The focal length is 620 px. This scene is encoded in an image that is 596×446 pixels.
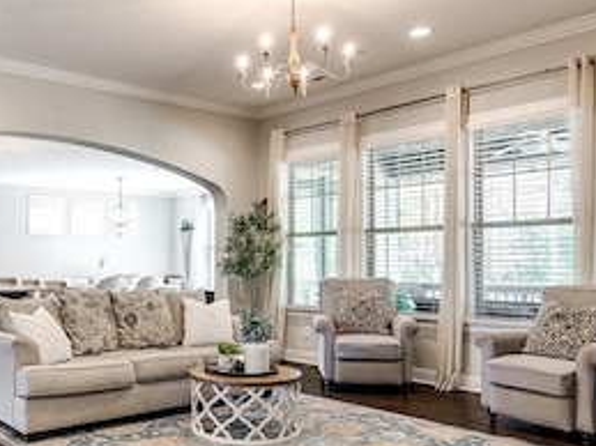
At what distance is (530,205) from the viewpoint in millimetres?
5961

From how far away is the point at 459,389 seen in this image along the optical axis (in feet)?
19.8

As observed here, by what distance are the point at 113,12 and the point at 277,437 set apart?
3.18 m

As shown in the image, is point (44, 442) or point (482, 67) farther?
point (482, 67)

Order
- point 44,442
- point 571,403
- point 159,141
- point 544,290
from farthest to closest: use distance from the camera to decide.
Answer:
point 159,141 > point 544,290 > point 571,403 > point 44,442

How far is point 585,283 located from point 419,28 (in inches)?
92.6

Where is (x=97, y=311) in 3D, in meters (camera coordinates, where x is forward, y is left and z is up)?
(4.60, 1.56, -0.69)

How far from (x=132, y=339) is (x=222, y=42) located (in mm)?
2554

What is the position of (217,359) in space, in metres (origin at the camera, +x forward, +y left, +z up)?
(4.42, 0.59, -0.99)

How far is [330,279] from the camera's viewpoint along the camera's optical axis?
6.55m

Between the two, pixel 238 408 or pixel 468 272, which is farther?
pixel 468 272

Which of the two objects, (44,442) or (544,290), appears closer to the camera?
(44,442)

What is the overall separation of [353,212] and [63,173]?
5.75m

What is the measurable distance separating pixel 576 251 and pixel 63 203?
360 inches

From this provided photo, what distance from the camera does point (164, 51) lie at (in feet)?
17.6

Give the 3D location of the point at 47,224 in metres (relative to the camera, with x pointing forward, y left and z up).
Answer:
(11.41, 4.89, -0.01)

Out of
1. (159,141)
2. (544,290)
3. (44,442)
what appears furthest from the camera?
(159,141)

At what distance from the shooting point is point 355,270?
6.76 metres

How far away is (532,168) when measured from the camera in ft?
19.6

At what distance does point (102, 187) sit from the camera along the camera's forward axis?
11931 mm

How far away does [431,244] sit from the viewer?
6506mm

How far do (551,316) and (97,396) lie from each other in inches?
132

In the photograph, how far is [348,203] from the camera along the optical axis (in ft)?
22.4
